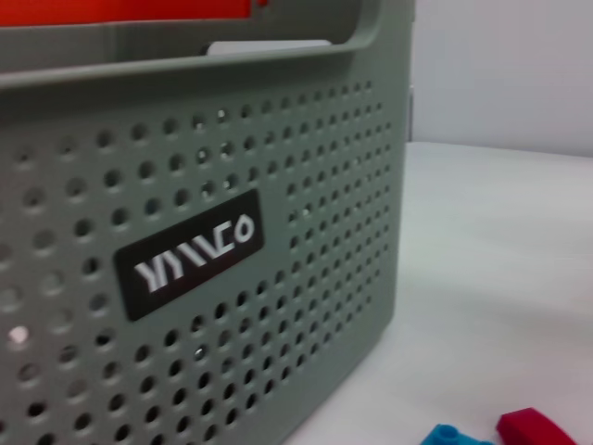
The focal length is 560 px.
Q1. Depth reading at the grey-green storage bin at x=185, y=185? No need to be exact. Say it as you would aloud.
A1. one hundred sixty-two millimetres

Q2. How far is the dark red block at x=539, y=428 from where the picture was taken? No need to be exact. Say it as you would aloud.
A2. two hundred twenty-three millimetres

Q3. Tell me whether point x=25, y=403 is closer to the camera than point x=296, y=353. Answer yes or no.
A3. yes

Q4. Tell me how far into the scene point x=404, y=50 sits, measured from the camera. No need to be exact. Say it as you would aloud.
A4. two hundred sixty millimetres

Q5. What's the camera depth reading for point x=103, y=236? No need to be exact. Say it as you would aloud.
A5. one hundred forty-four millimetres

